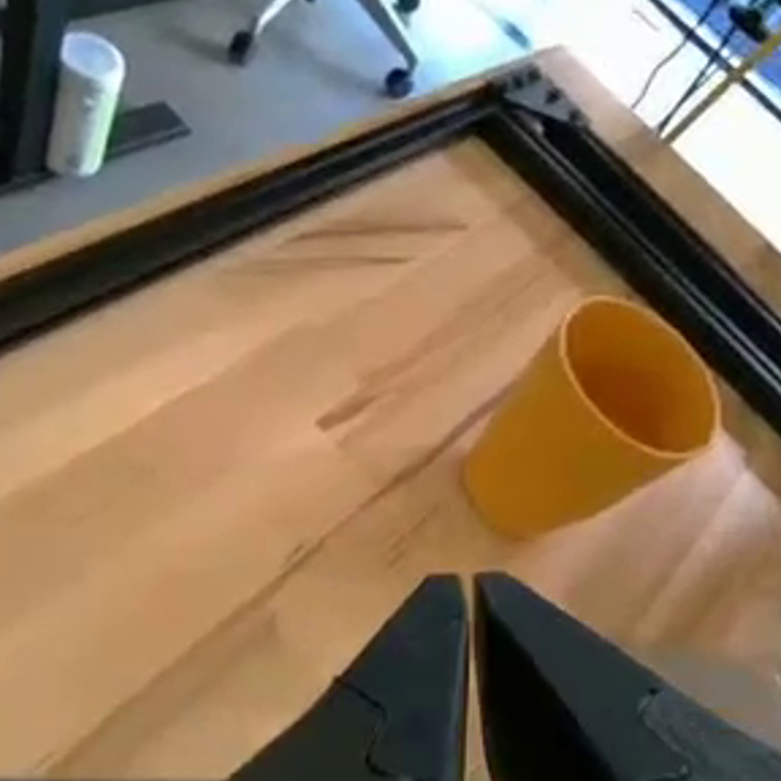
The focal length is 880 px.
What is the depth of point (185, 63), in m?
1.821
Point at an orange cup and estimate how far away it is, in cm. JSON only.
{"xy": [595, 416], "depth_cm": 33.5}
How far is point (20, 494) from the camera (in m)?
0.330
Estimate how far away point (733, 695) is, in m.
0.428
